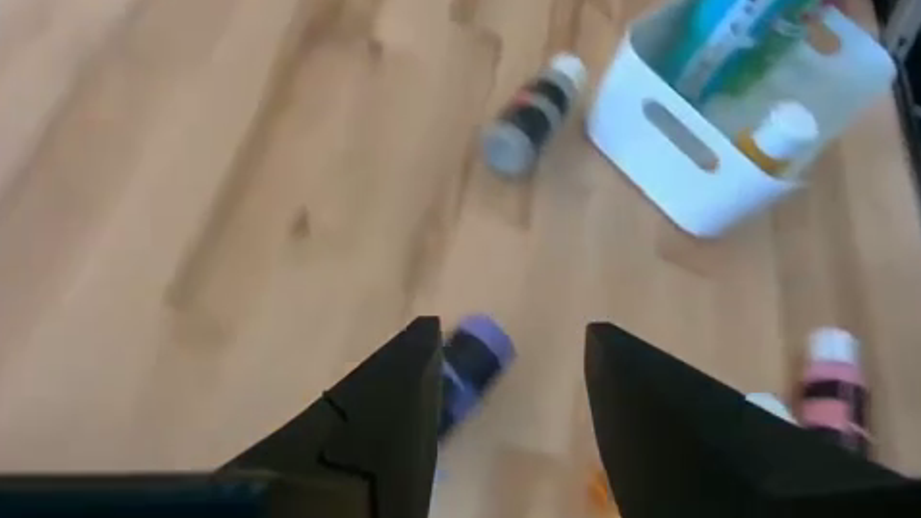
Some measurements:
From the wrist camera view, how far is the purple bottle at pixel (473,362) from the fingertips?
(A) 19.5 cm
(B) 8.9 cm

(A) 19.5 cm

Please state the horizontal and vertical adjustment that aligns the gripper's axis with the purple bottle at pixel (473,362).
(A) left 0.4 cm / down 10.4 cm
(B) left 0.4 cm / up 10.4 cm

(A) left 0.4 cm / down 10.4 cm

